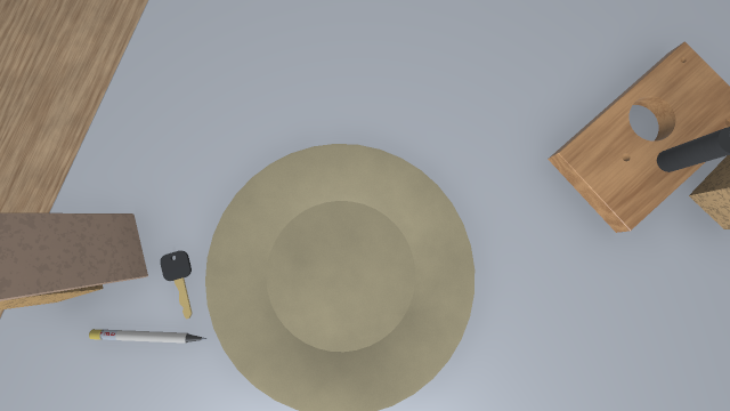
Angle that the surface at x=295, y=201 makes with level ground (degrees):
22
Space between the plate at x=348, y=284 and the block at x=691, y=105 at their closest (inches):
3.5
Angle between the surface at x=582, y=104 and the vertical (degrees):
90
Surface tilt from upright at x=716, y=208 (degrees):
0
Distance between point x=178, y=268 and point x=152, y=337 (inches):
2.1
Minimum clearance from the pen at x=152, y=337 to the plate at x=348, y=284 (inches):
0.6
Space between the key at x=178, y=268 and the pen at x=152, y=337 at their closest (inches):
0.4
